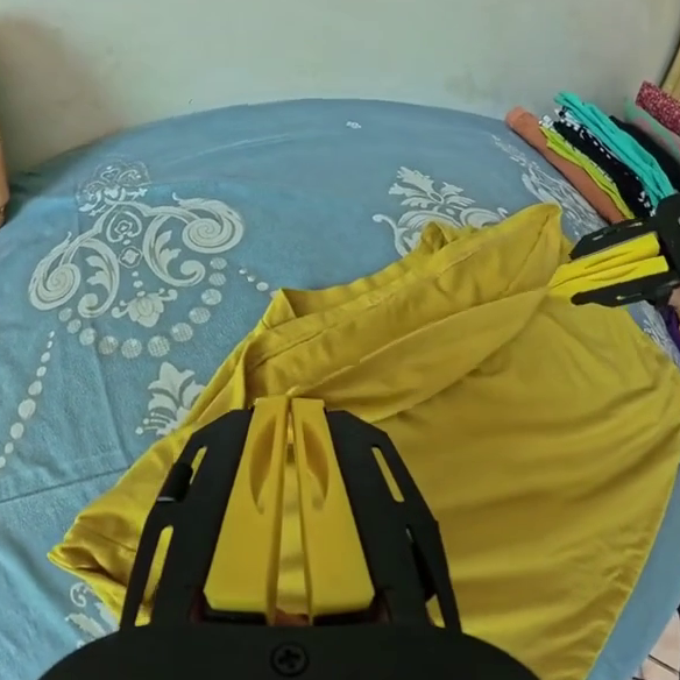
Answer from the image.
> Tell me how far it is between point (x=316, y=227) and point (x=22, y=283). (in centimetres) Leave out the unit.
39.5
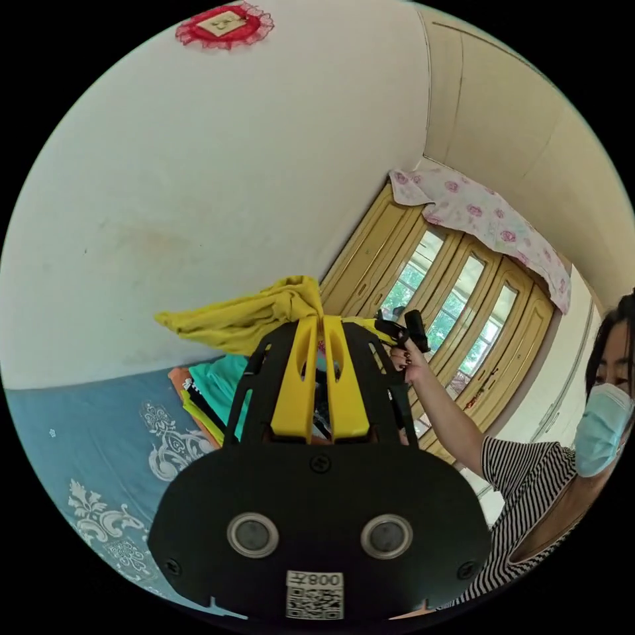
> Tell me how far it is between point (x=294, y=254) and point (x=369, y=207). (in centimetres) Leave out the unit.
94.7
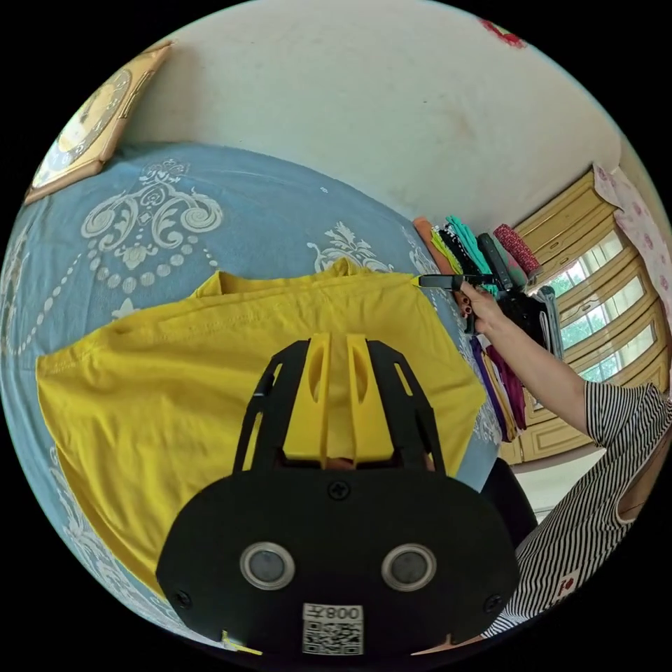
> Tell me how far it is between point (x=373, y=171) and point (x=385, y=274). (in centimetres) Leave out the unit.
57.2
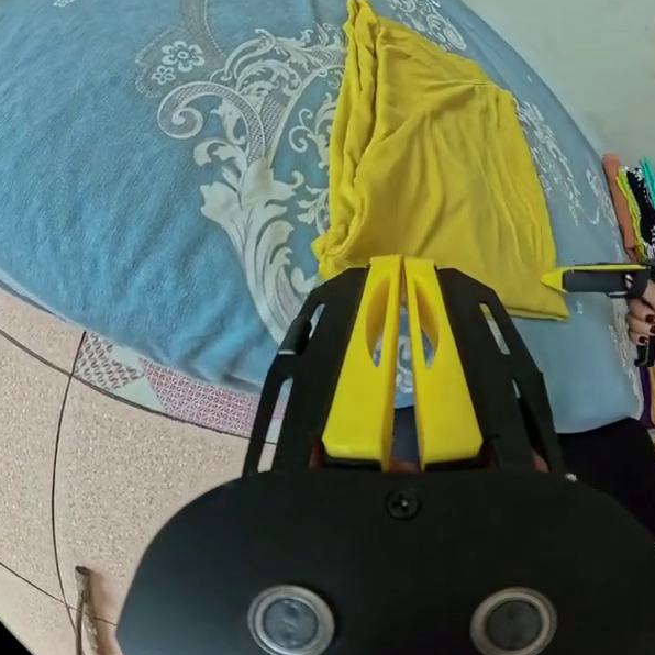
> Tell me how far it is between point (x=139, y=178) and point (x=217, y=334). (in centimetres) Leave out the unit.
12.7
